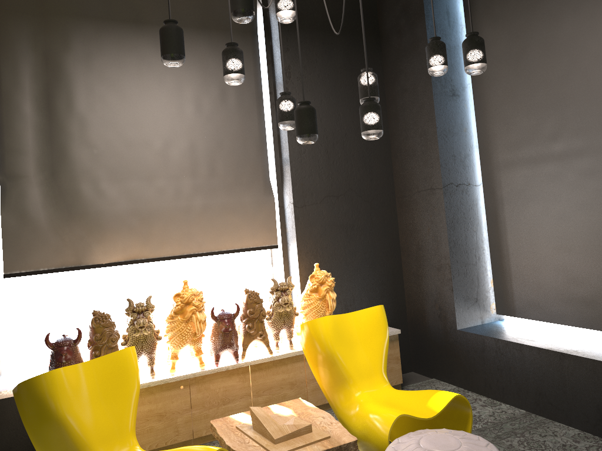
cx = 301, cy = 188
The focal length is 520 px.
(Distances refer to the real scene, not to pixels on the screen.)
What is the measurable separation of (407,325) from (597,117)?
98.4 inches

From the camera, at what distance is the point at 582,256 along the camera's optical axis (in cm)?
380

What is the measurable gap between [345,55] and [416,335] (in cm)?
275

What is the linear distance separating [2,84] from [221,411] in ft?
9.56

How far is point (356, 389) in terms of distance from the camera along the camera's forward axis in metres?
3.34

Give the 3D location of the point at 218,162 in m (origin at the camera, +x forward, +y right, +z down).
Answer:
(4.57, -0.72, -0.22)

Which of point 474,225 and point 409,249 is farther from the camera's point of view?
point 409,249

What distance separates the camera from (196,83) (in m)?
4.55

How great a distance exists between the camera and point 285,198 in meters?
4.74

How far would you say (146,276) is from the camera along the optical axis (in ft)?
14.7

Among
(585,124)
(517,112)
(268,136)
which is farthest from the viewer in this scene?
(268,136)

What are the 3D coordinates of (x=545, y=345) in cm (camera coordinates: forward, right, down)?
(372, 175, 112)

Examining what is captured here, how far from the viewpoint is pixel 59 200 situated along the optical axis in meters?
3.98

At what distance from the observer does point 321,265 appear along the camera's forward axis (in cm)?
467

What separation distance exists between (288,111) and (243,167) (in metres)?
1.56

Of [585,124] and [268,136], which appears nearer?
[585,124]

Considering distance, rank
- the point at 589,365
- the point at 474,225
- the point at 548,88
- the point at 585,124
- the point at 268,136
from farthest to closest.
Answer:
the point at 268,136 → the point at 474,225 → the point at 548,88 → the point at 585,124 → the point at 589,365

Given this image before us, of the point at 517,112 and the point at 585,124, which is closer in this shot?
the point at 585,124

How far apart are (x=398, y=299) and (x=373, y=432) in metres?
2.17

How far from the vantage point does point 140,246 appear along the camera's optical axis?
13.8 ft

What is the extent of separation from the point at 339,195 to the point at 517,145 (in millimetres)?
1579

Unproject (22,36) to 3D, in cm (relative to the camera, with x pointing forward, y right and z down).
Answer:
(397, -213, -116)

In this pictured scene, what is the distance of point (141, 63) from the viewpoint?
435 cm
